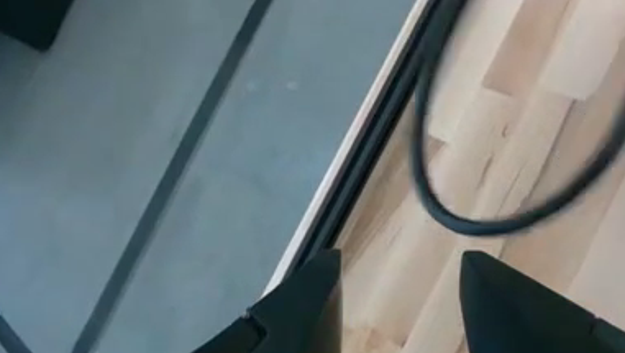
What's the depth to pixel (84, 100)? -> It's about 234.1 centimeters away.
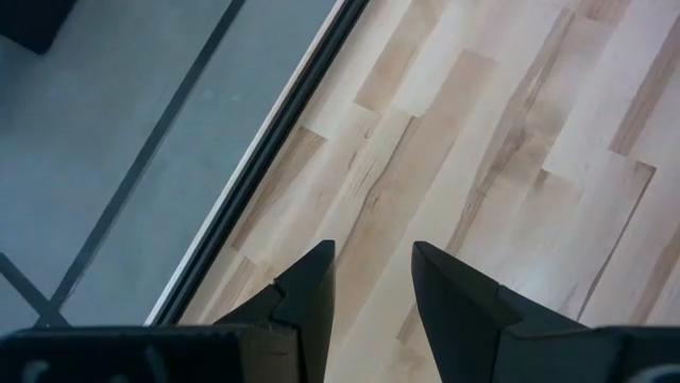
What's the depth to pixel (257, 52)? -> It's about 166.0 centimeters away.
